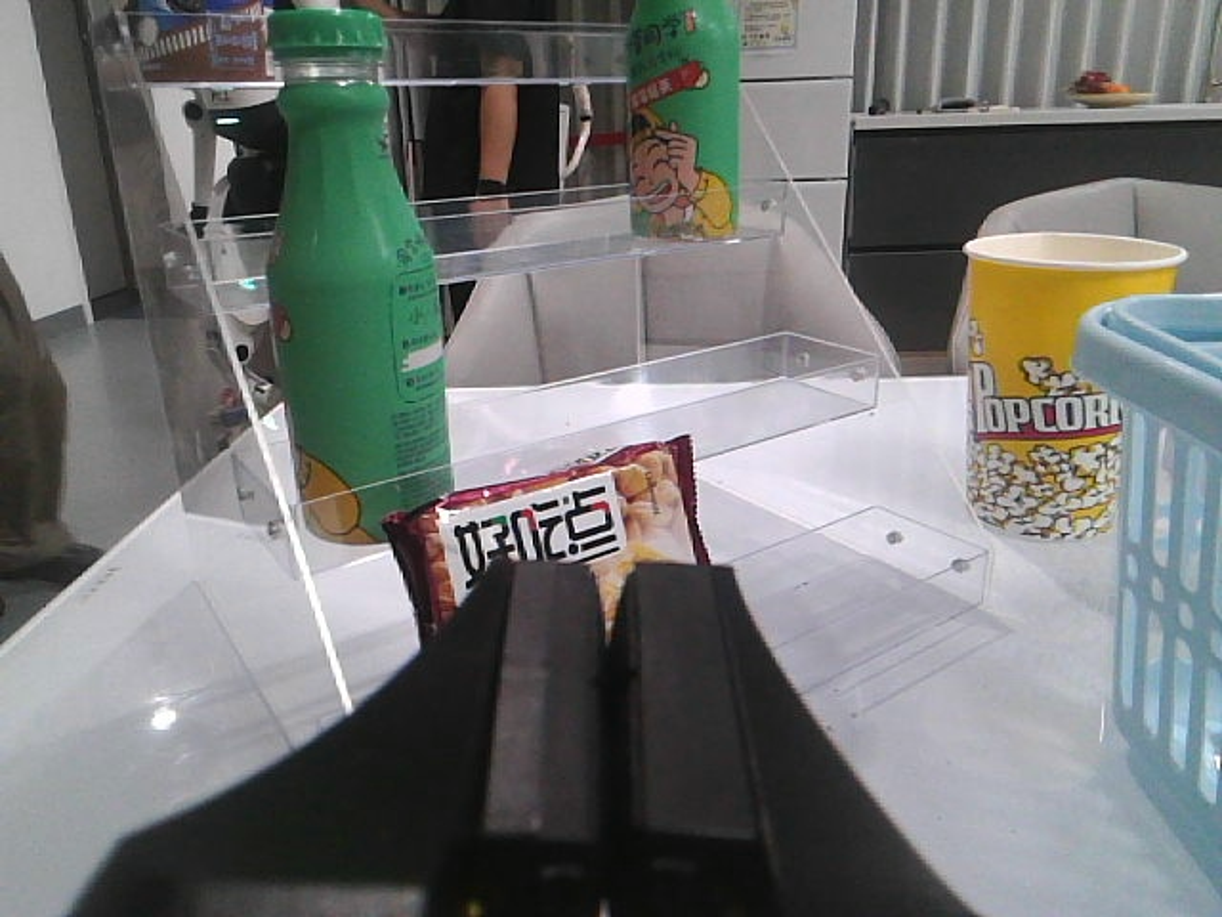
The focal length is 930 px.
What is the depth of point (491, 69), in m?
0.546
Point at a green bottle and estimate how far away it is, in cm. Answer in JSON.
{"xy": [354, 306], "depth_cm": 35.5}
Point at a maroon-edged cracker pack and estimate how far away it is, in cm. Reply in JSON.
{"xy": [554, 545], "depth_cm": 37.4}
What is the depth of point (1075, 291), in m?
0.526
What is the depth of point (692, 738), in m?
0.077
